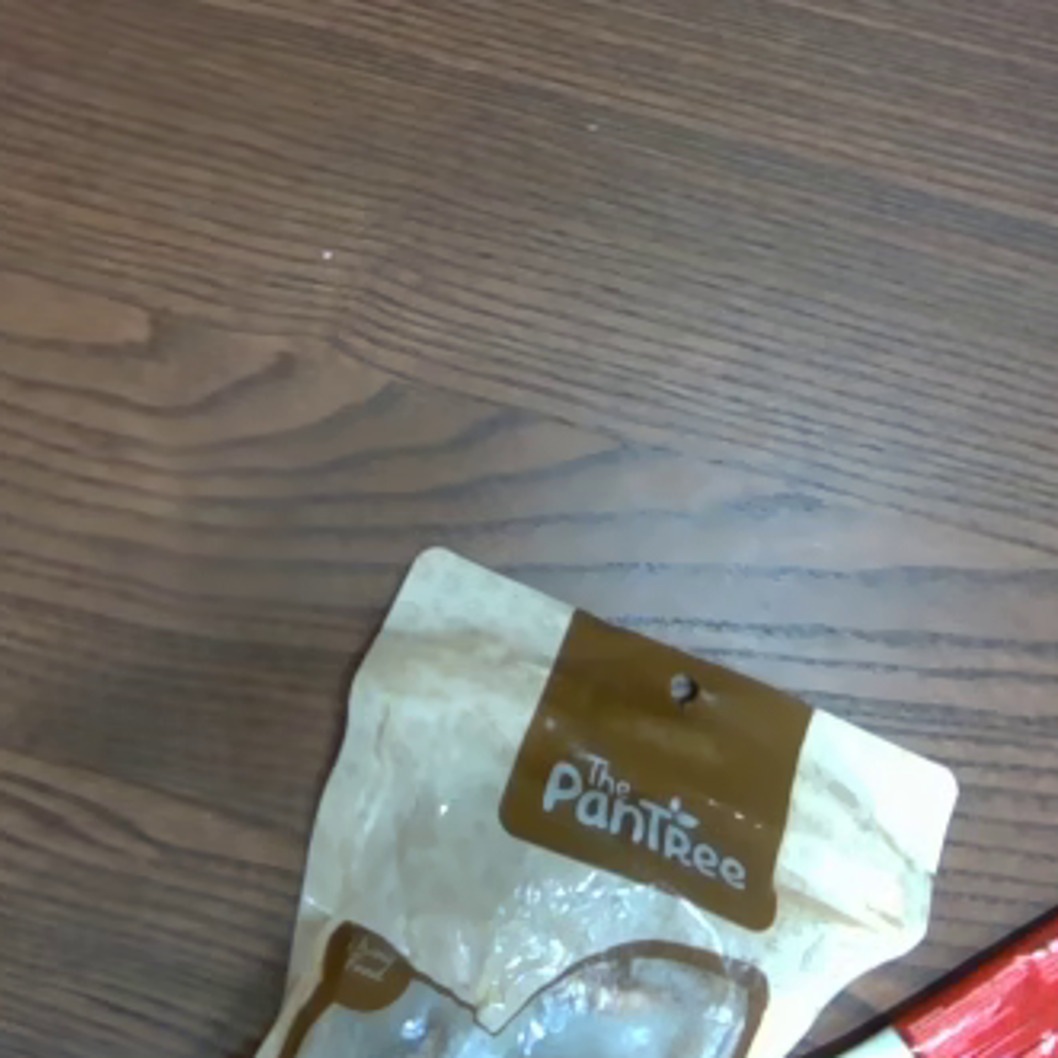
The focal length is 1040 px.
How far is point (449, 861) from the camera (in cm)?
25.0
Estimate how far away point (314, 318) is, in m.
0.285
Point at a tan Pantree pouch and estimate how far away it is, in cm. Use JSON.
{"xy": [612, 835], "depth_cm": 24.7}
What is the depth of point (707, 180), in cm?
29.2
